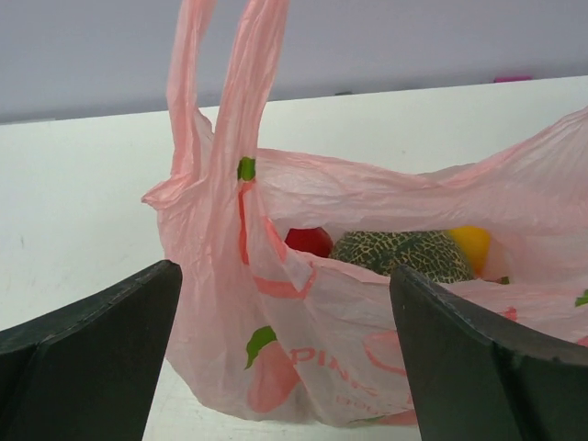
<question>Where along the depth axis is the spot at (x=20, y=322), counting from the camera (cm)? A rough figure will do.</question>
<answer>approximately 45 centimetres</answer>
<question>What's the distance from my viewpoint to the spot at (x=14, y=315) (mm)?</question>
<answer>approximately 450 millimetres</answer>
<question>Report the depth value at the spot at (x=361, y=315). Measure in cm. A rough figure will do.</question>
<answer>approximately 20 centimetres</answer>
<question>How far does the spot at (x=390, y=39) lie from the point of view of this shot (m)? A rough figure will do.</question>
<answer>approximately 0.44 metres</answer>
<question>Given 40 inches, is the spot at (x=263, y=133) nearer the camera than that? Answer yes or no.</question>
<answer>yes</answer>
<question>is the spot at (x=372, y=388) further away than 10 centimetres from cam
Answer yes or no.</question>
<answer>yes</answer>
